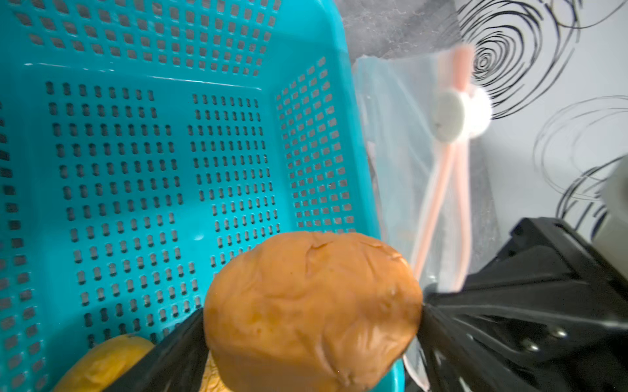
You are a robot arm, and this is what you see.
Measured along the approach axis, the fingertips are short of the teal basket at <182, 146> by 14.4 centimetres.
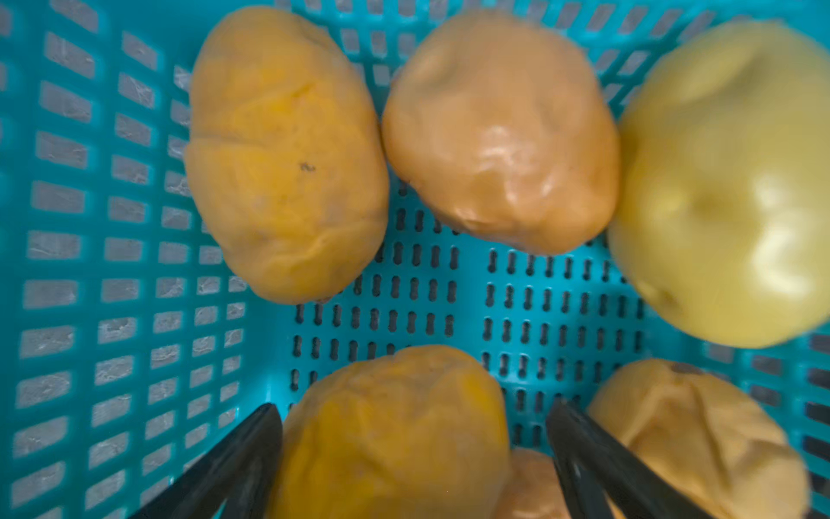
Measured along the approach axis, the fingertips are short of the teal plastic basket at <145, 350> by 0.8 centimetres.
